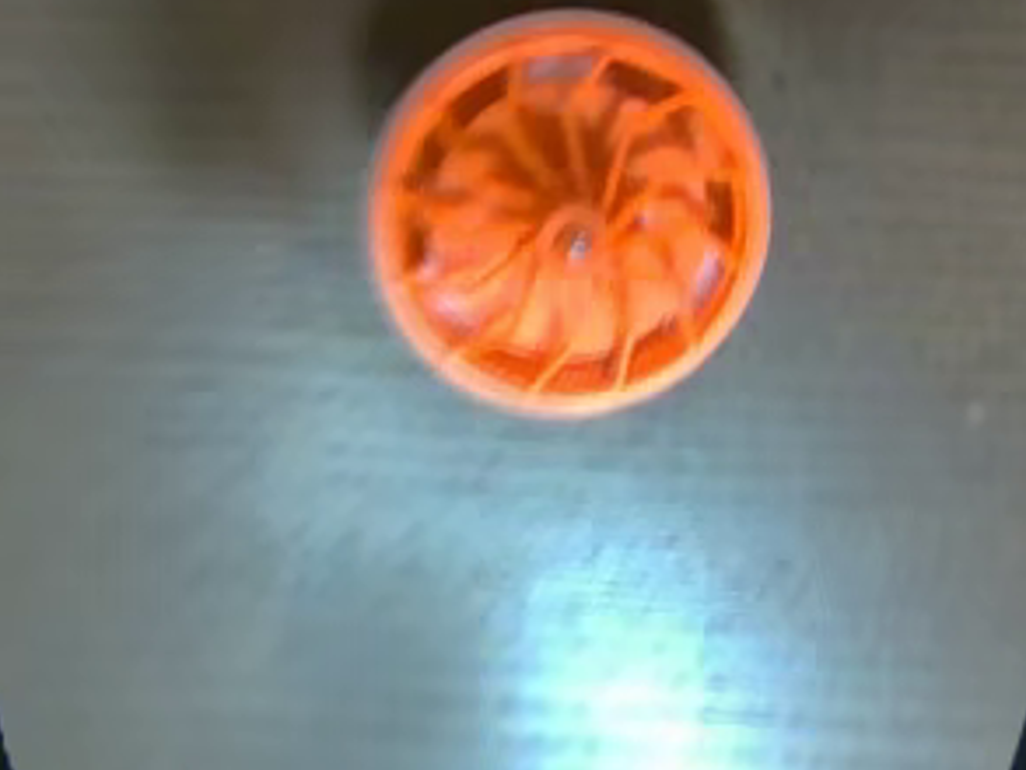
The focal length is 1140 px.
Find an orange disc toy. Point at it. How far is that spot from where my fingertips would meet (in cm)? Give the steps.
Where the fingertips would meet: at (476, 754), depth ≈ 9.5 cm
Orange disc toy: at (569, 176), depth ≈ 14.1 cm
Forward = object depth − fingertip depth = 14.1 − 9.5 = 4.6 cm
Right of the fingertips ≈ 1.1 cm
Down from the fingertips ≈ -5.5 cm
Distance = √(forward² + right² + down²) = √(4.6² + 1.1² + (-5.5)²) = 7.3 cm
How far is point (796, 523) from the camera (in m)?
0.18
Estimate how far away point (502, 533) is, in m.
0.18
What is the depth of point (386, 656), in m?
0.19
